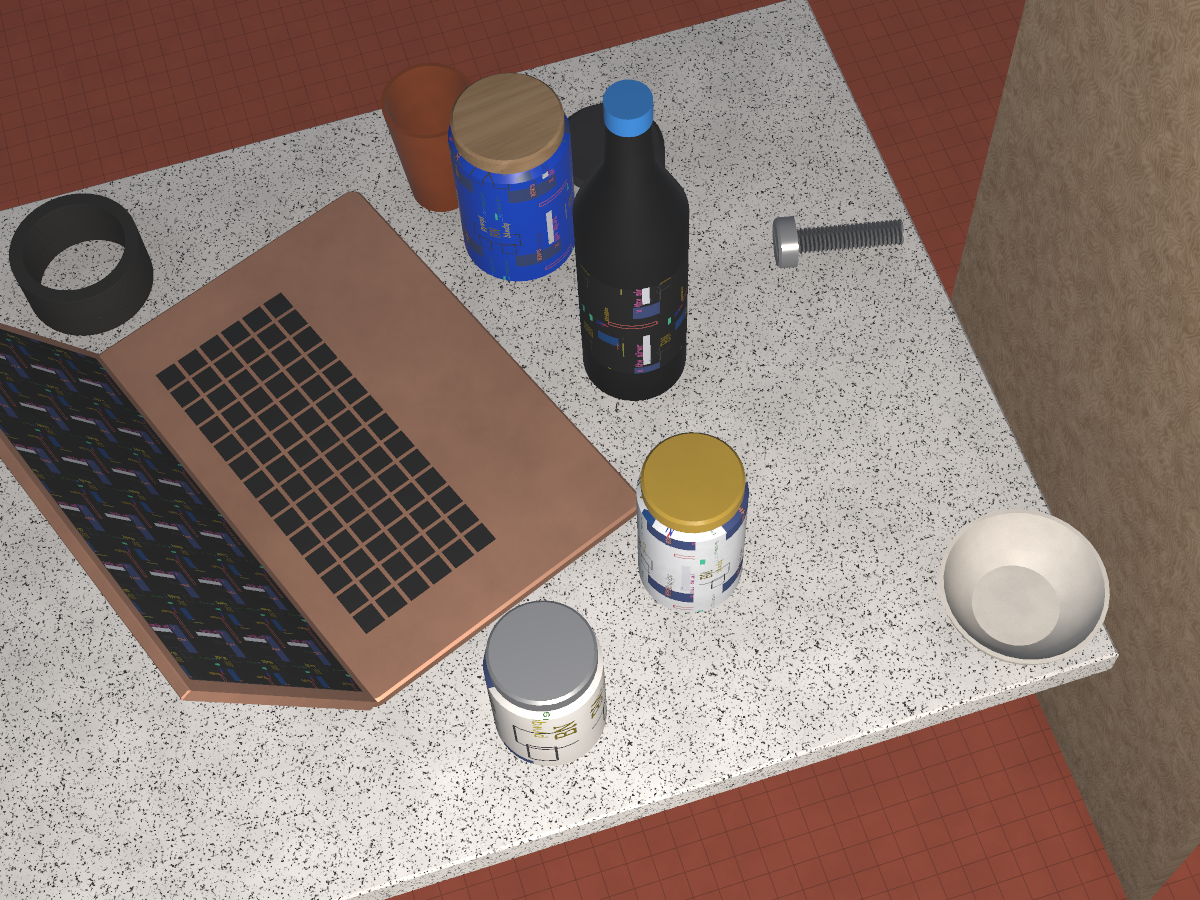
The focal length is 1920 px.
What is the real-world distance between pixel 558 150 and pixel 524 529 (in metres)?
0.264

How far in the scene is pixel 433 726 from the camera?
1.279m

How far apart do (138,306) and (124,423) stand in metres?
0.135

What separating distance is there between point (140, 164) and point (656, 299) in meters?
1.525

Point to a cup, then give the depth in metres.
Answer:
(424, 113), 1.443 metres

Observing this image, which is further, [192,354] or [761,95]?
[761,95]

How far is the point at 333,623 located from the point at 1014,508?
1.572 feet

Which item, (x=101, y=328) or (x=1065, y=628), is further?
(x=101, y=328)

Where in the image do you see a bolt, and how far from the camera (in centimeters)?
[830, 238], 142.0 centimeters

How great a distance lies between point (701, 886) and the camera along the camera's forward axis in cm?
213.4

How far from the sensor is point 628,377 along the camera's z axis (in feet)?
4.463

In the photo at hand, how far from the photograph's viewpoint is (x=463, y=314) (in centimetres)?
141.4

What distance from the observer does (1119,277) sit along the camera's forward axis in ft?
5.428

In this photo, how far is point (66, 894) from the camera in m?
1.234

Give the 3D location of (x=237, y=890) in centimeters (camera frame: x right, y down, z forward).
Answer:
(-23.3, 28.3, 123.2)

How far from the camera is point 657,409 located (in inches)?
54.58

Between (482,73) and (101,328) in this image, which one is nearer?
(101,328)

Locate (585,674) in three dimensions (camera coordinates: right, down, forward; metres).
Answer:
(-0.009, 0.137, 1.171)

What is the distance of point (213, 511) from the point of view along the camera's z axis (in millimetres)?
1328
